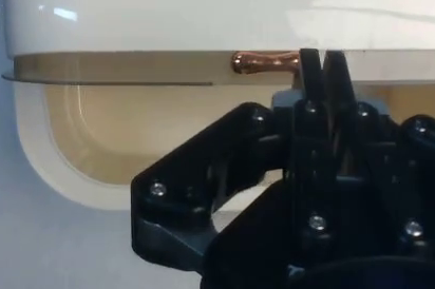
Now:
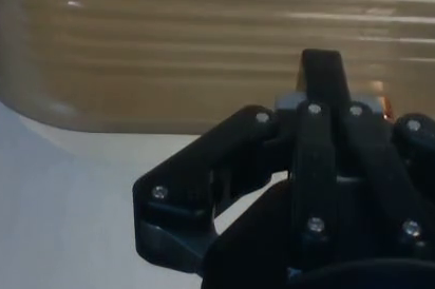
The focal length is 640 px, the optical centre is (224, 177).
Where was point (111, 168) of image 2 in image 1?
[115, 232]
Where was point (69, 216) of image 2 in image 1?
[81, 276]
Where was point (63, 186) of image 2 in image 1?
[76, 249]
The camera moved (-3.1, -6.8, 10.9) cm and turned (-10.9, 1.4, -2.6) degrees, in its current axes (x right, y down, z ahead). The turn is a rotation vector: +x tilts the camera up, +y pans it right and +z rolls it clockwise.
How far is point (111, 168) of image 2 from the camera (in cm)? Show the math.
Same point in image 1: (115, 232)
Lens distortion: small
Corrected for the turn = (115, 232) rotated by (10.9, -1.4, 2.6) degrees = (99, 104)
Shift in y = 104 - 168 = -64 px
Pixels from centre = 104 - 177 = -73 px
Depth = (focal length * move down - pixels from centre * move ahead) / shift = (640 * (-6.8) - (-73) * 10.9) / (-64) = (-4352 - (-795.7)) / (-64) = -3556.3 / (-64) = 55.6 cm
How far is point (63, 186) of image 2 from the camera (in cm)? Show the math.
Same point in image 1: (76, 249)
Lens distortion: small
Corrected for the turn = (76, 249) rotated by (10.9, -1.4, 2.6) degrees = (59, 120)
Shift in y = 120 - 186 = -66 px
Pixels from centre = 120 - 177 = -57 px
Depth = (focal length * move down - pixels from centre * move ahead) / shift = (640 * (-6.8) - (-57) * 10.9) / (-66) = (-4352 - (-621.3)) / (-66) = -3730.7 / (-66) = 56.5 cm
